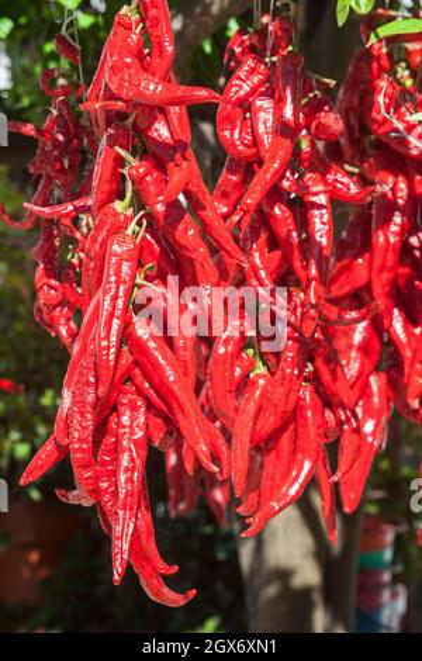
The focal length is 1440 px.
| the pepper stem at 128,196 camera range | 36 inches. |
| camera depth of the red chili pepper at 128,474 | 37 inches. |
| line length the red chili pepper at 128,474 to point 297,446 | 6 inches. |
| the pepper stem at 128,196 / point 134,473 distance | 7 inches. |
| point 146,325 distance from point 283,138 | 6 inches. |
